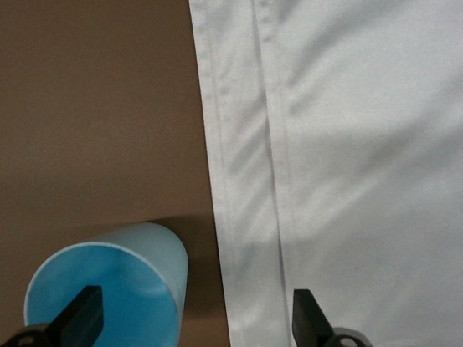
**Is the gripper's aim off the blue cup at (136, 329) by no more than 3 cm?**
No

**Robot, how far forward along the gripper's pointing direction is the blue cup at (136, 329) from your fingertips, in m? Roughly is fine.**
0.03 m

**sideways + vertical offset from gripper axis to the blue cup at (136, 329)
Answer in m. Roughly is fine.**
Left by 0.04 m, then down by 0.03 m

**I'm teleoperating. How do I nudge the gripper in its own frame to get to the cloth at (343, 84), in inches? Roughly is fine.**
Right by 4 in, then up by 5 in, then forward by 2 in

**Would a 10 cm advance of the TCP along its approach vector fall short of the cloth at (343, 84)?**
No

